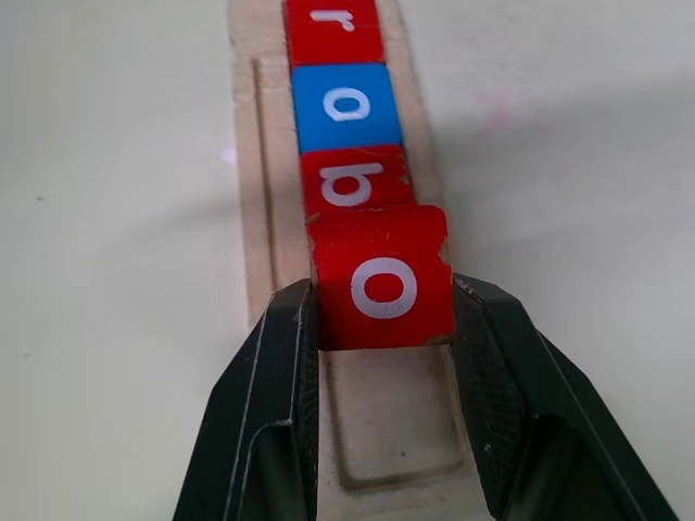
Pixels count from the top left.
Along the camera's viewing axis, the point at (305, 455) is 2.5in out.
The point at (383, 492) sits 4.6in from the camera.
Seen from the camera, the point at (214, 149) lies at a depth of 5.9in.
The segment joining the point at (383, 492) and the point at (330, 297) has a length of 2.4in.
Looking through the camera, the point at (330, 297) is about 3.8in away.
